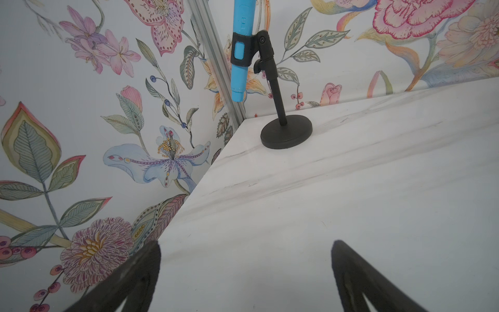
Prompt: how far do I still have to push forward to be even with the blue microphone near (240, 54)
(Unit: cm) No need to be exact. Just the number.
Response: 28

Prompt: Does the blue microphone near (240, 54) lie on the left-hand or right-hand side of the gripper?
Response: left

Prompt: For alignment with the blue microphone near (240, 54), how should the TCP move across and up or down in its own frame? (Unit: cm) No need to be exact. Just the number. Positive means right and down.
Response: -1, -9

